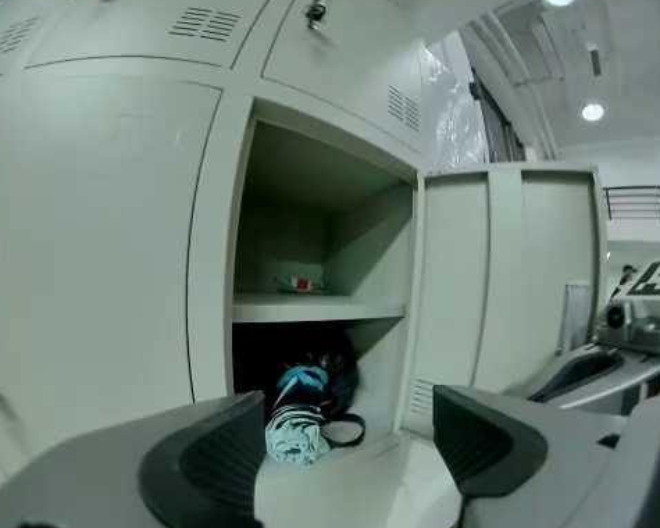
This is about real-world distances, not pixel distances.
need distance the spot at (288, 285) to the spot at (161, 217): roughly 38.3 cm
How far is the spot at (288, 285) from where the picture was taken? I'd say 51.6 cm.
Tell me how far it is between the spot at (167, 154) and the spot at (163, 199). I get 3.9 cm.
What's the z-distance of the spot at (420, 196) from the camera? The depth is 29.8 cm.
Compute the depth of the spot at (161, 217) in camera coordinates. It's roughly 14.5 cm from the lens.
